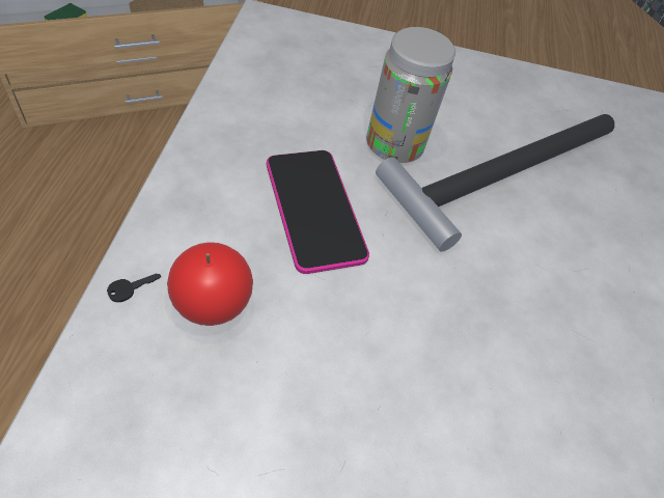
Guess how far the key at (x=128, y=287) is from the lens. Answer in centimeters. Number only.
46.1

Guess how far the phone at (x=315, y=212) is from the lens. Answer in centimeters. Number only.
52.9

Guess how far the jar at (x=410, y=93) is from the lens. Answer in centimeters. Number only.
51.4

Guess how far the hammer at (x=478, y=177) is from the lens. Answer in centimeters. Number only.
56.4

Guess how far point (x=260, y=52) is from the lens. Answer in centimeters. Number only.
68.1

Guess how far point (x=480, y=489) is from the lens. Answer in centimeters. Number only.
40.3

